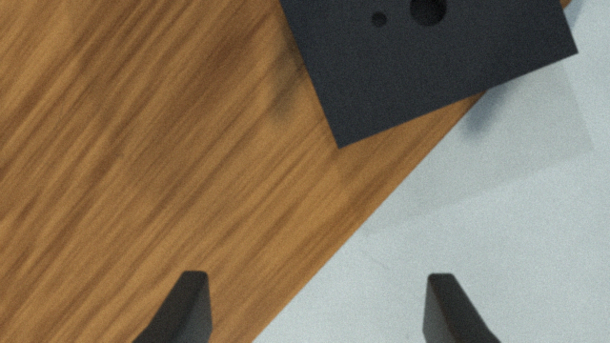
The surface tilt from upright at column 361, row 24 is 90 deg.
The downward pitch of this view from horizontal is 83 deg.
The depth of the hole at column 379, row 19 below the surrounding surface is 0.4 centimetres.
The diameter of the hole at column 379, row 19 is 0.6 centimetres.
